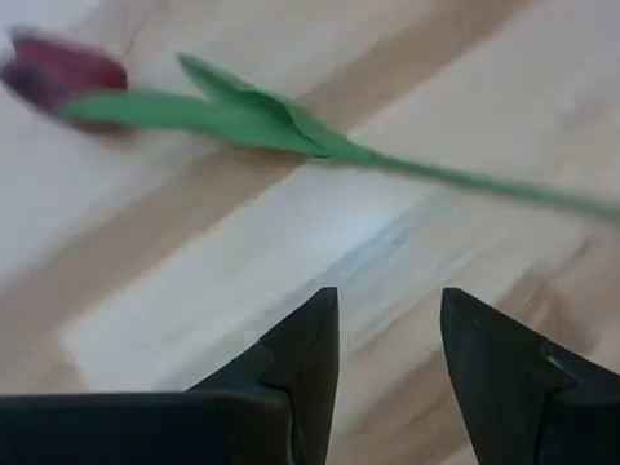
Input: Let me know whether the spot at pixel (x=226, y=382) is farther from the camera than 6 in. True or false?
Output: False
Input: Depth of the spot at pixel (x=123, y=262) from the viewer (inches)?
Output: About 7.8 in
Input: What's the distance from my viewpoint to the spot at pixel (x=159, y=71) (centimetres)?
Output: About 21.1 cm
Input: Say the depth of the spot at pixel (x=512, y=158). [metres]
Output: About 0.171 m
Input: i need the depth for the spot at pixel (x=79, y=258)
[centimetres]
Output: About 20.3 cm
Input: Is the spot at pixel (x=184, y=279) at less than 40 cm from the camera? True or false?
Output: True
